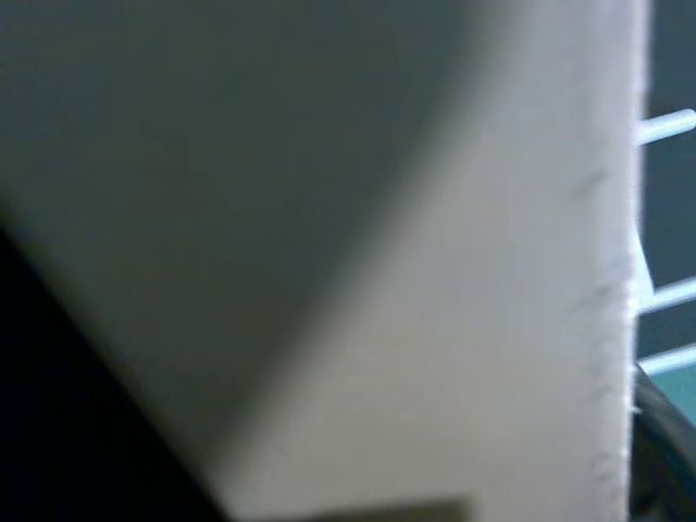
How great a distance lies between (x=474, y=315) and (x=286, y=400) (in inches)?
1.39

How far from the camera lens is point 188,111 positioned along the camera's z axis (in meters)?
0.062

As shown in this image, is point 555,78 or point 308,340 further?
point 308,340

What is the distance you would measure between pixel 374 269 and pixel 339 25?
36 millimetres

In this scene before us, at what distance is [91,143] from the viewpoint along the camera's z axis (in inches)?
2.50

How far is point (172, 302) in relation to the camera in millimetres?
73

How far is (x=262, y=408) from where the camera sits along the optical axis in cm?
7.7

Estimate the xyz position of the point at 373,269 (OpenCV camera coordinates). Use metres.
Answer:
(0.004, 0.002, 0.071)

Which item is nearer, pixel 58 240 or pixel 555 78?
pixel 555 78

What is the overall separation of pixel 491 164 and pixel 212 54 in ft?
0.138

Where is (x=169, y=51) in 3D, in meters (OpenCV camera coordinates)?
(-0.025, -0.029, 0.062)

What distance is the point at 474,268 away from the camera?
6.7 centimetres

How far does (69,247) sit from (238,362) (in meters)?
0.033

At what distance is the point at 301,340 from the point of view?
74mm

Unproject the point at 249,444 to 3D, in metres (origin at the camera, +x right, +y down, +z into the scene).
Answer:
(-0.017, 0.034, 0.077)

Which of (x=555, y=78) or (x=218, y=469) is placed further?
(x=218, y=469)

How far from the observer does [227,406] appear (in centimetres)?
7.7

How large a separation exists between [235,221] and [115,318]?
0.085ft

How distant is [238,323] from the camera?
7.4 cm

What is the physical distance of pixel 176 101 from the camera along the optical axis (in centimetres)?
6.2

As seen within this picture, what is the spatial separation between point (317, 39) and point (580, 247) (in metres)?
0.044
